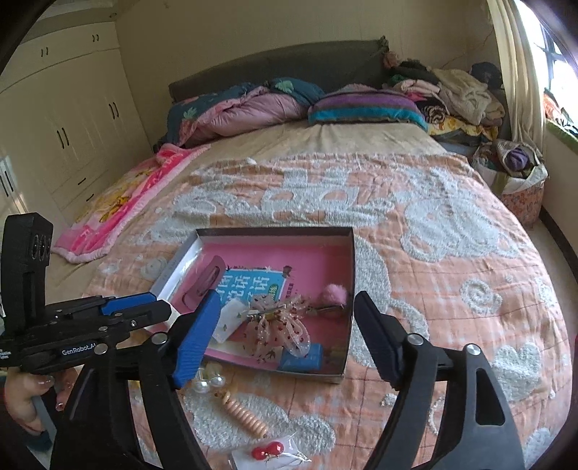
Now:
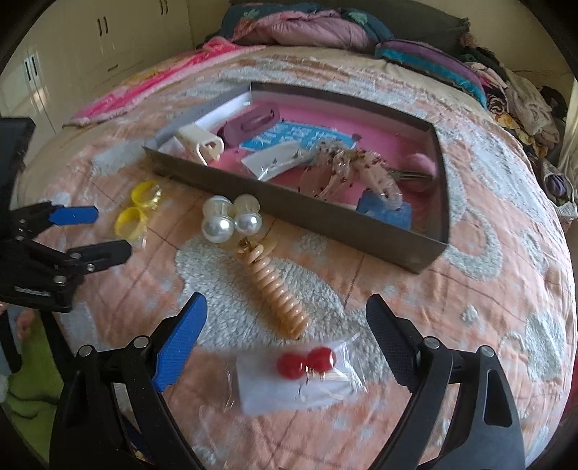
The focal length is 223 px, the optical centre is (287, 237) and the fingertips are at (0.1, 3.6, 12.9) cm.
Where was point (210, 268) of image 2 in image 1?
[205, 404]
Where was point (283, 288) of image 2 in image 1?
[248, 412]
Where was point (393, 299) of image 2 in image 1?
[321, 406]
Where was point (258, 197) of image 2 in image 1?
[220, 363]
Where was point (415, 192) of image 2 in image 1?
[334, 318]
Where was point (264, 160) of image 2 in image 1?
[218, 326]
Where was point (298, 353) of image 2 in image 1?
[262, 446]
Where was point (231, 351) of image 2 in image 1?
[228, 449]
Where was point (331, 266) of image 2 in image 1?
[276, 392]
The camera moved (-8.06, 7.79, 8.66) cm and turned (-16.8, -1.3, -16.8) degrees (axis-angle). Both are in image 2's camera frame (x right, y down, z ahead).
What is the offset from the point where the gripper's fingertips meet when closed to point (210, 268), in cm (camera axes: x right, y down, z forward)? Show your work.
In image 1: (205, 404)
Lens distortion: too large to triangulate
Estimated depth ≈ 15.9 cm
Right of the camera ≈ -5.8 cm
Down from the camera ≈ 2.3 cm
From the fingertips = (right, down, depth) - fingertips = (-5.8, 2.3, 15.9) - (0.1, 3.6, 12.9) = (-5.9, -1.3, 3.0) cm
Between the fingers? no
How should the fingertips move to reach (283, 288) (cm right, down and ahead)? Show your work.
In image 1: (248, 412)
Lens distortion: too large to triangulate
Estimated depth ≈ 13.9 cm
Right of the camera = (x - centre x) * depth / focal length = (283 - 287) * 13.9 / 223 = -0.2 cm
Down from the camera = (y - centre y) * depth / focal length = (288 - 237) * 13.9 / 223 = 3.2 cm
From the fingertips = (right, down, depth) - fingertips = (-0.2, 3.2, 13.9) - (0.1, 3.6, 12.9) = (-0.3, -0.4, 1.0) cm
Between the fingers? maybe
